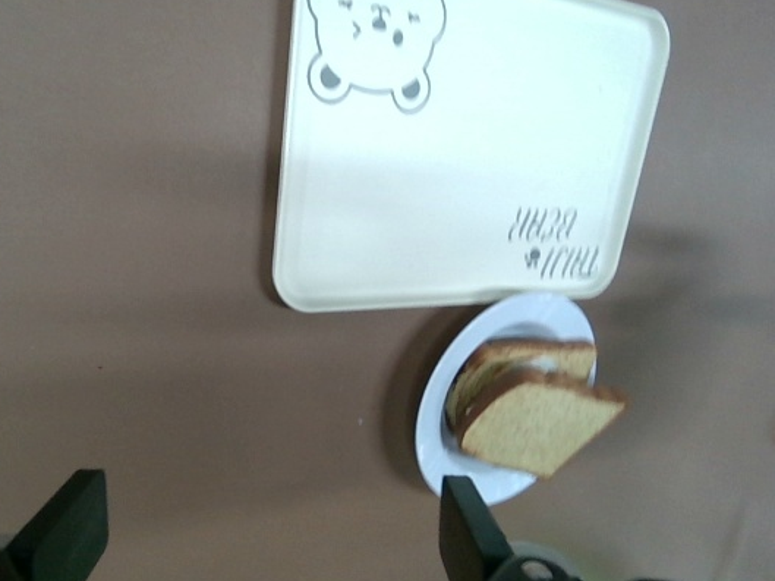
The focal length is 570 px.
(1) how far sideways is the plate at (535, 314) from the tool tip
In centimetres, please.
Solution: right: 21.5 centimetres
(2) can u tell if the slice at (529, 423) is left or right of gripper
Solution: right
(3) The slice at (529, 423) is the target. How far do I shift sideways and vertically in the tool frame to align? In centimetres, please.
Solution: right: 20.3 centimetres, down: 8.3 centimetres
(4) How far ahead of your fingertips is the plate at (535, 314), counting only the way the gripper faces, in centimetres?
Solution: 35.6 centimetres
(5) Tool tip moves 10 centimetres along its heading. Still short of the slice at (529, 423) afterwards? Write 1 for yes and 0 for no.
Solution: 1
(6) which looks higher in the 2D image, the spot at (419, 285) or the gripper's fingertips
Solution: the spot at (419, 285)
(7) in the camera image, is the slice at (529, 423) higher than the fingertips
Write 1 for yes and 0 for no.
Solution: 1
